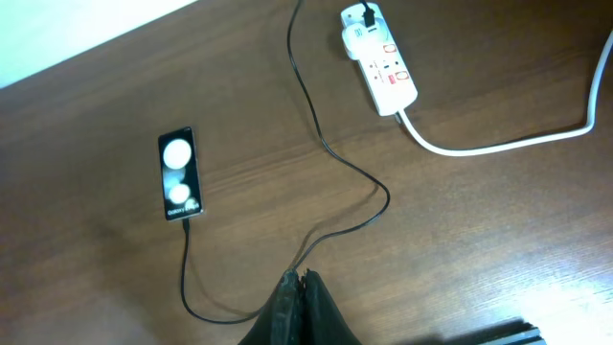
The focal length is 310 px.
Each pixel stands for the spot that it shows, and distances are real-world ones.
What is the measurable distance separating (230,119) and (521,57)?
499 mm

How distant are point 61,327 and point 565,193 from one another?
83.4 cm

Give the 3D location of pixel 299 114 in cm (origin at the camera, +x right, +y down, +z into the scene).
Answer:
(-0.8, -10.0, 54.6)

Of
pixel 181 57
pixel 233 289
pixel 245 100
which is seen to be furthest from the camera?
pixel 181 57

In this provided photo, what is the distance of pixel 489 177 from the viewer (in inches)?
18.11

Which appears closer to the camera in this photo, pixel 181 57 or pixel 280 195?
pixel 280 195

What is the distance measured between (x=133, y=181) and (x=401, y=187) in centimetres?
48.2

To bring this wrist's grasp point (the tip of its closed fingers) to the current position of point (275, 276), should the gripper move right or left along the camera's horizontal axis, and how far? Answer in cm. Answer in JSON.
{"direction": "left", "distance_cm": 4.5}

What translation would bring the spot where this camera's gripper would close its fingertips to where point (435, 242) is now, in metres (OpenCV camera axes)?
(0.192, 0.069, 0.359)

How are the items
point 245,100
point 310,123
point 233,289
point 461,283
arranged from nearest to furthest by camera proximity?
point 461,283
point 233,289
point 310,123
point 245,100

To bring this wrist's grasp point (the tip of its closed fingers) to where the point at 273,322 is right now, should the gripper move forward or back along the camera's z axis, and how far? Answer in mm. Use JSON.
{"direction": "back", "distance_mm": 32}

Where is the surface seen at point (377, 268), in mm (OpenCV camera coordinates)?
(109, 144, 460)

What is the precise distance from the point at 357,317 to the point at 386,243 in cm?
11.4

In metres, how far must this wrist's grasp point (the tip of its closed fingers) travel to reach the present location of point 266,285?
0.420

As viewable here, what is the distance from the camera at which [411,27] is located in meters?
0.546

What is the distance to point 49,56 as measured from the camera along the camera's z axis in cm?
67.7

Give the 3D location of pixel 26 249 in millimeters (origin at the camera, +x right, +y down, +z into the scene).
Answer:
(-534, 150, 593)

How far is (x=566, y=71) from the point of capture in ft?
1.561

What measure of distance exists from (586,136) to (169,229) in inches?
26.43

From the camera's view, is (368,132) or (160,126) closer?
(368,132)

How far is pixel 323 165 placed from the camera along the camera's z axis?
0.514 metres

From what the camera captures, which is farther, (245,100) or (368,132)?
(245,100)

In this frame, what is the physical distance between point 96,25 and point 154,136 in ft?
0.933

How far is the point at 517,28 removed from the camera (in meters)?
0.508

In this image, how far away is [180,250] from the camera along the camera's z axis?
0.527m

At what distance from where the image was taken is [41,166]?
2.091 feet

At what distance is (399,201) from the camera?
0.477 m
